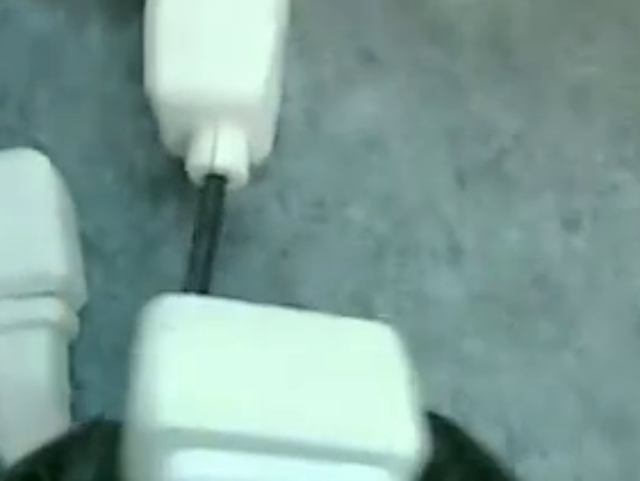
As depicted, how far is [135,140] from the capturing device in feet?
0.58

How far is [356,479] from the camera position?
10.7cm

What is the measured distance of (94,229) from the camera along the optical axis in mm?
171

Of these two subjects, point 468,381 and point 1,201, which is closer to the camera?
point 1,201

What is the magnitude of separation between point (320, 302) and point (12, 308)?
53mm

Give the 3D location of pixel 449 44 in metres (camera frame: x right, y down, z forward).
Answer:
(0.024, -0.036, 0.189)

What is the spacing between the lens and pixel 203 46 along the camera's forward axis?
0.15 meters

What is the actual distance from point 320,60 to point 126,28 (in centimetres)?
3.5

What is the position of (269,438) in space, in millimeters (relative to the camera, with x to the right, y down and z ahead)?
(-5, 20, 106)

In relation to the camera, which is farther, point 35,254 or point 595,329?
point 595,329

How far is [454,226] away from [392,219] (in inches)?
0.42

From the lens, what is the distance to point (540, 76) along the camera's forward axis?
7.44 inches

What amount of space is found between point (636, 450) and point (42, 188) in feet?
0.34

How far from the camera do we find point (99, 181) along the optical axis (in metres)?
0.17

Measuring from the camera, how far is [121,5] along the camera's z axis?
0.18 meters

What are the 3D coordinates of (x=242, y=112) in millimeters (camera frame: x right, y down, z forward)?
(-12, -19, 154)

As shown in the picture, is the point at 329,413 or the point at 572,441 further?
the point at 572,441

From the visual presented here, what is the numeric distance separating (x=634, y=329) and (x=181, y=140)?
8.2 cm

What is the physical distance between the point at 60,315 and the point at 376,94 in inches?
2.88

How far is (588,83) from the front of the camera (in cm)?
19.0

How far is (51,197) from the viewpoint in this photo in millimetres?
143

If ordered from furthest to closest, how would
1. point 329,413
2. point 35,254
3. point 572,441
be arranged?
point 572,441 > point 35,254 > point 329,413

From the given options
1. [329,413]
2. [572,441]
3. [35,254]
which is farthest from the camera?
[572,441]
